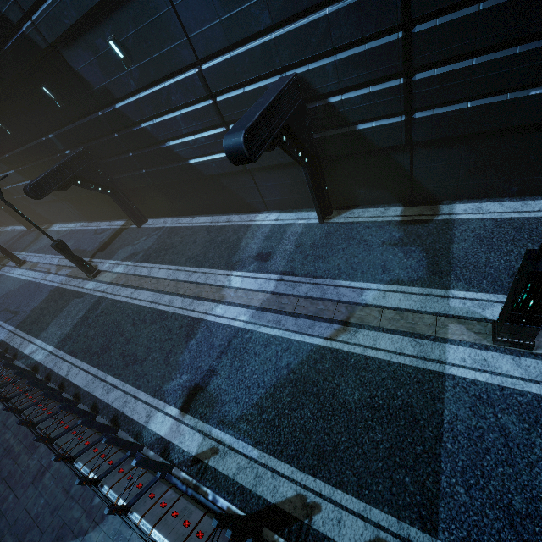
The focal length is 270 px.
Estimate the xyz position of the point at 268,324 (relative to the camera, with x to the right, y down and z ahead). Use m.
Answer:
(-0.07, 1.67, 8.41)

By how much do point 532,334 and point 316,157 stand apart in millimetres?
7288

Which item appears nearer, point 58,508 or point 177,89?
point 58,508

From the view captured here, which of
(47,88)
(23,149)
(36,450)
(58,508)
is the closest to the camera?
(58,508)

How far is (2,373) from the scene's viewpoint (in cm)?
1117

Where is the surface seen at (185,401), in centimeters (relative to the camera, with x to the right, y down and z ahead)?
(-245, 373, 772)

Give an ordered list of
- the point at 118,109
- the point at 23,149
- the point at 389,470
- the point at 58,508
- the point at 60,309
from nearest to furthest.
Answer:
1. the point at 389,470
2. the point at 58,508
3. the point at 118,109
4. the point at 60,309
5. the point at 23,149

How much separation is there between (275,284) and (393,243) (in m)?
4.07

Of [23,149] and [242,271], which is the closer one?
[242,271]

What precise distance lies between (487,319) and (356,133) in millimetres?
6184

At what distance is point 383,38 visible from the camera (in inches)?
254

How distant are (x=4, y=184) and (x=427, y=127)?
97.2 feet

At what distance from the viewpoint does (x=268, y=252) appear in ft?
35.1

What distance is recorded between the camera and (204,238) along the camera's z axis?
43.5ft

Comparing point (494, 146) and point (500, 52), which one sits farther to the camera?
point (494, 146)

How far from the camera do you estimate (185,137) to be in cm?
1108

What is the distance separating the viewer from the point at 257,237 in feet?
38.3

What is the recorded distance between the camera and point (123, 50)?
30.7 ft

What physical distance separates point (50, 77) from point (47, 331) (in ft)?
37.1

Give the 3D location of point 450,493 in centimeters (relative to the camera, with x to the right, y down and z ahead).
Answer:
(309, 382, 466)

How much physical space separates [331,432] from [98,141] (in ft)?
51.6

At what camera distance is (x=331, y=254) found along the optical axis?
9.40 meters

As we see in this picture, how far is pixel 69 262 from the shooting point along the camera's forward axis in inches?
685
